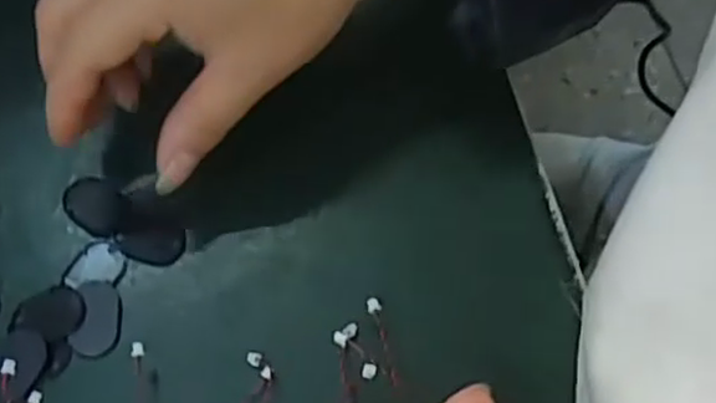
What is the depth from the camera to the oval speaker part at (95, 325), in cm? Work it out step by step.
Opposite edges: (104, 282), (90, 359)
Real size parallel to the image plane ≈ 3.0 cm
Size in the image = sqrt((104 - 90)^2 + (359 - 282)^2) = 78 px
Focal length ≈ 830 px
Distance from the camera = focal length * real size / size in the image = 830 * 3.0 / 78 = 31.9 cm
